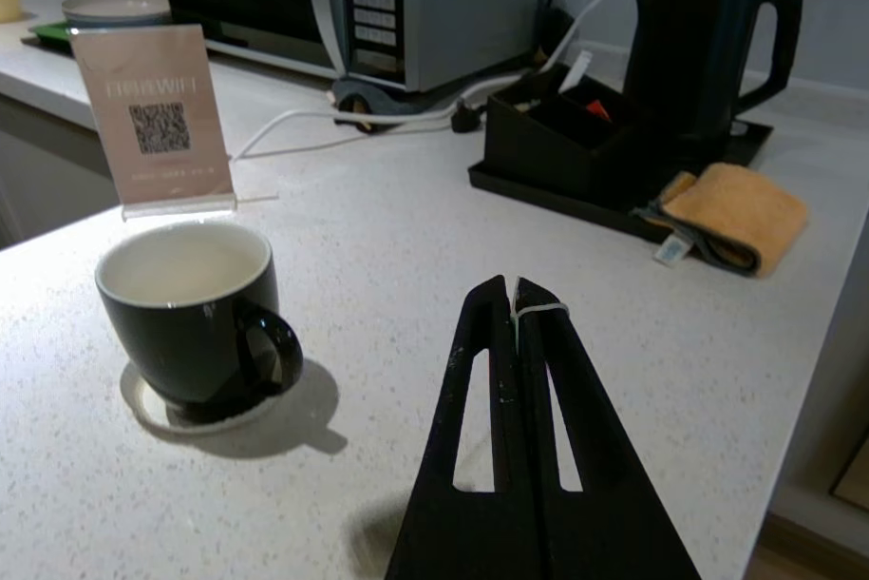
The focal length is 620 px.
### To pick up the black cup, how wide is it across? A rough figure will do.
Approx. 84mm.

### distance camera the black kettle
A rough figure will do.
Approx. 645mm.

### Tell me how long the black cup is, end to end. A rough figure will do.
Approx. 118mm.

### Between the black cup and the small white saucer, what's closest to the camera?
The black cup.

